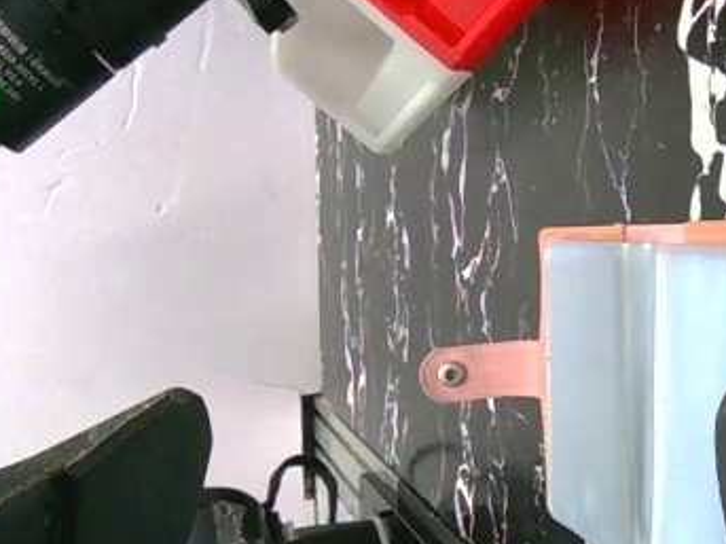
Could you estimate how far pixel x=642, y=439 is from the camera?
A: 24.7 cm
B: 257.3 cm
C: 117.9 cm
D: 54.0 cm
A: 24.7 cm
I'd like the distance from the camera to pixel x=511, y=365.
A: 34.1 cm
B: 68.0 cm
A: 34.1 cm
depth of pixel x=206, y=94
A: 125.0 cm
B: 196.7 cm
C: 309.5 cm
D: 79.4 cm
D: 79.4 cm
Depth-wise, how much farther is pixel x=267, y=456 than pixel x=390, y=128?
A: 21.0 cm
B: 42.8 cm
B: 42.8 cm
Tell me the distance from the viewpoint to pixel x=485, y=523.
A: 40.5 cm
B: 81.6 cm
A: 40.5 cm
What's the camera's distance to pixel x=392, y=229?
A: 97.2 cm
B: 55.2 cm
B: 55.2 cm
